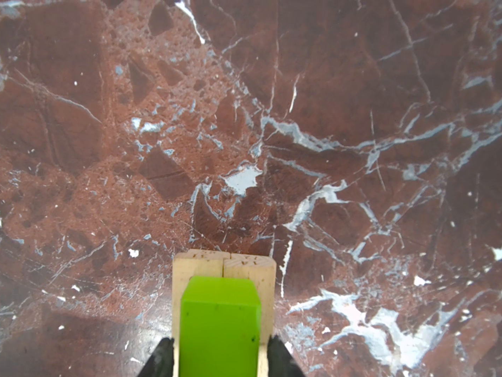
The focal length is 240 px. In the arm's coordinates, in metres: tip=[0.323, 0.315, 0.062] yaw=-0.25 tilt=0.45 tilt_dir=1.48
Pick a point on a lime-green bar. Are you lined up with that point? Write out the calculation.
Lime-green bar: pixel (219, 348)
Where the gripper would land: (214, 349)
Error right in the picture: about 0.003 m
Error up in the picture: about 0.005 m
Picture right, in the arm's axes = (cos(yaw), sin(yaw)) = (cos(-0.25), sin(-0.25)) = (0.969, -0.247)
Picture up, in the arm's axes = (-sin(yaw), cos(yaw)) = (0.247, 0.969)
Move = error right * picture right + error up * picture up = 0.003 * (0.969, -0.247) + 0.005 * (0.247, 0.969) = (0.004, 0.004) m
Target = tip + move = (0.323, 0.315) + (0.004, 0.004) = (0.327, 0.319) m
Distance to move = sqrt(0.004^2 + 0.004^2) = 0.006 m
Lined up (within 0.02 m)? 0.006 < 0.02, so yes
